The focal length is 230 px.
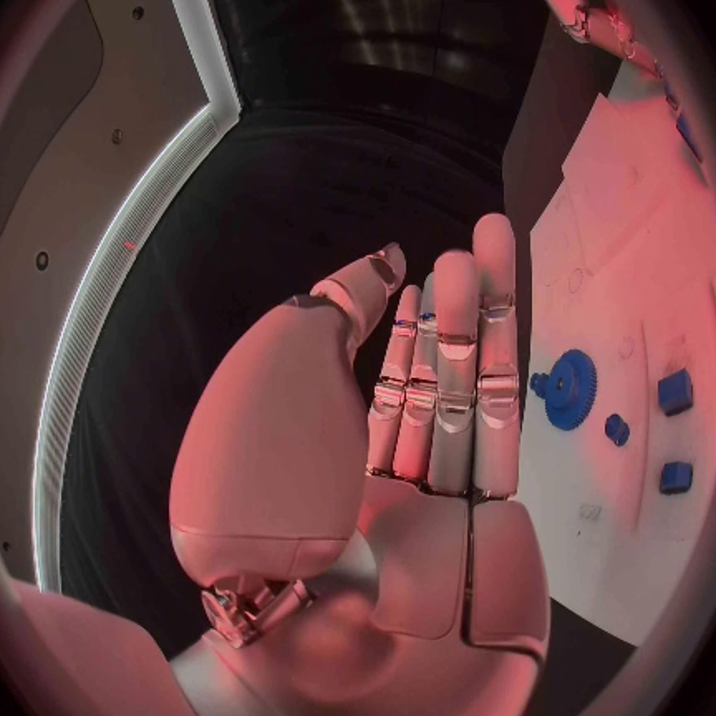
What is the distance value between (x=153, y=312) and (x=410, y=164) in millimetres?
1166

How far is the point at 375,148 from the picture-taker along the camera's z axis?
2.693 feet

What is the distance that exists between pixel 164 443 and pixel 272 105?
59.09 inches

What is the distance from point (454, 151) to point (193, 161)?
4.518 ft

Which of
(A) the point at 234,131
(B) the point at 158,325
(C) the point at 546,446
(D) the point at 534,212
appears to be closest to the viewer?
(C) the point at 546,446

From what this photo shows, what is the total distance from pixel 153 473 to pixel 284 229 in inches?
33.21

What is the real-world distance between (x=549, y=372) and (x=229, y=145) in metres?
1.52

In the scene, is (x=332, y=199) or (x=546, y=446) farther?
(x=332, y=199)

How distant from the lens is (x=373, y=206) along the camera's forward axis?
73.8cm

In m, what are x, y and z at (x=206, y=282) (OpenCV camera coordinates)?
(-0.556, -0.218, 0.703)

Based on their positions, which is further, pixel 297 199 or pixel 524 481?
pixel 297 199

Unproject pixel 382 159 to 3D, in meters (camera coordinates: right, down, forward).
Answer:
(0.106, -0.655, 0.800)

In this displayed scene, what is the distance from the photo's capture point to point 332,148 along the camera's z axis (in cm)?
83.5

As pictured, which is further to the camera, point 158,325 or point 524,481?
point 158,325

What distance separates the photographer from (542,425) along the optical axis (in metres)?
0.20

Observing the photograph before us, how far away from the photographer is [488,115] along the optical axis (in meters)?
0.70

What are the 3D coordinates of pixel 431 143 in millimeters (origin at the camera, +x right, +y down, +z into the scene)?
(346, -777, 824)

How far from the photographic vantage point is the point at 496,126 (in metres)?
0.72

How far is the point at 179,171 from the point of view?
833mm

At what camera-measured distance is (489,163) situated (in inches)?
31.18

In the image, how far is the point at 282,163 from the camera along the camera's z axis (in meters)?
0.83

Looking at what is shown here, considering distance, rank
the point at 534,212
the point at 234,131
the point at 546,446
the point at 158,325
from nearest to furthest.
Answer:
the point at 546,446 → the point at 534,212 → the point at 158,325 → the point at 234,131

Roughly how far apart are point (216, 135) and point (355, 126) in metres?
0.85
